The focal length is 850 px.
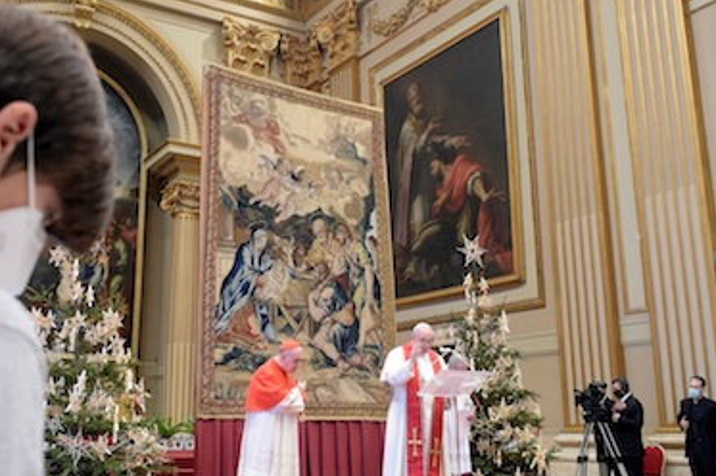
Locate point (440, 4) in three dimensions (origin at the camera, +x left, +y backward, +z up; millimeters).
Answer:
(-1252, -13122, 3573)

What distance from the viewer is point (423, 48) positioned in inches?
521

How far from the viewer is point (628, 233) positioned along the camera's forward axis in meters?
9.89

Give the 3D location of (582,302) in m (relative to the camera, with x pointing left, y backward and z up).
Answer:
(-2.59, -10.12, -0.74)

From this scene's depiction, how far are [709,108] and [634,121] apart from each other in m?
0.80

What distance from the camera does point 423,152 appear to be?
12834 mm

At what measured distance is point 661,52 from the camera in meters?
9.68

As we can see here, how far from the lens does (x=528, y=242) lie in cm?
1108

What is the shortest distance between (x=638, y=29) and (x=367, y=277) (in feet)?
13.9

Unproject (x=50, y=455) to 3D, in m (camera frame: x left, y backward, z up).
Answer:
(2.26, -6.19, -1.60)

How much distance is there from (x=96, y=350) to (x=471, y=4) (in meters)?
7.87

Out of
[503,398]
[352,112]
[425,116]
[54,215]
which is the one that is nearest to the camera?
[54,215]

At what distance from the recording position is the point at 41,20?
798mm

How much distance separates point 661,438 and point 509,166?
4.00 m

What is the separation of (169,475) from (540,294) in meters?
5.47

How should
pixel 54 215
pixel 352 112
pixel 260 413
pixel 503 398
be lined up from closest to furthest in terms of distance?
pixel 54 215 < pixel 260 413 < pixel 503 398 < pixel 352 112

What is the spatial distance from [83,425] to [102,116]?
19.6 feet

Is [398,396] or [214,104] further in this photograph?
[214,104]

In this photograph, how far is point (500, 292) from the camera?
37.4ft

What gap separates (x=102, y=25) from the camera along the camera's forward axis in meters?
13.9

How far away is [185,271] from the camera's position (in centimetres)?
1408

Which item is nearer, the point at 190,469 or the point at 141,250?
the point at 190,469

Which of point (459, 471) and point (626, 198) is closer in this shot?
point (459, 471)
